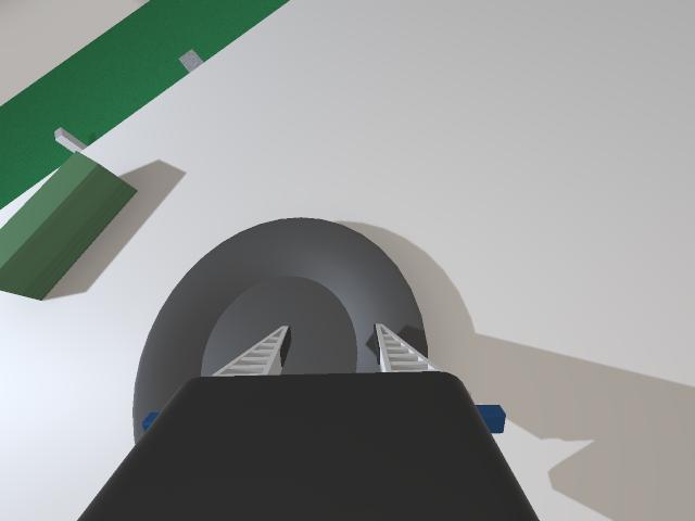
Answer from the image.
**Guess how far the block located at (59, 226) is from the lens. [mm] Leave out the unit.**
292

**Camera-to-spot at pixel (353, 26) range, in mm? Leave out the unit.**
352

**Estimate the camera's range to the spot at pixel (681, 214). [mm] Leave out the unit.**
179

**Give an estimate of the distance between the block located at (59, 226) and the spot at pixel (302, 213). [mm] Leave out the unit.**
242

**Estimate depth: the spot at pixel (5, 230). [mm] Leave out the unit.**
293

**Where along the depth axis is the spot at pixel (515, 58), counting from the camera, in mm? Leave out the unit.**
264

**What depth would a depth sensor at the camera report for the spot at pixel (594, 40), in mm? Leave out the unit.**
248

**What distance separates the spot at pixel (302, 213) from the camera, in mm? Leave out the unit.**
258

